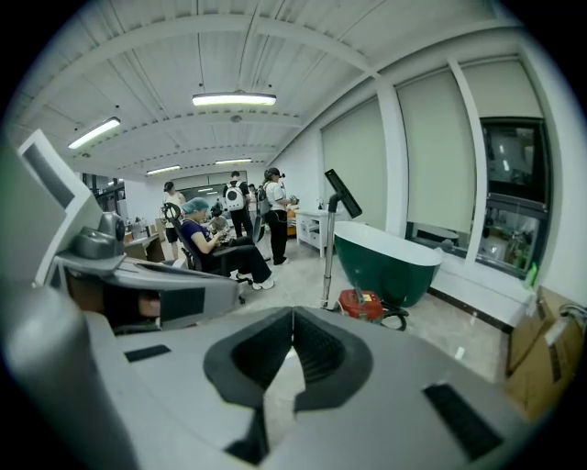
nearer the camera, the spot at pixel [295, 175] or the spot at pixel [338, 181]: The spot at pixel [338, 181]
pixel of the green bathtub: [385, 256]
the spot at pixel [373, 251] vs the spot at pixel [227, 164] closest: The spot at pixel [373, 251]
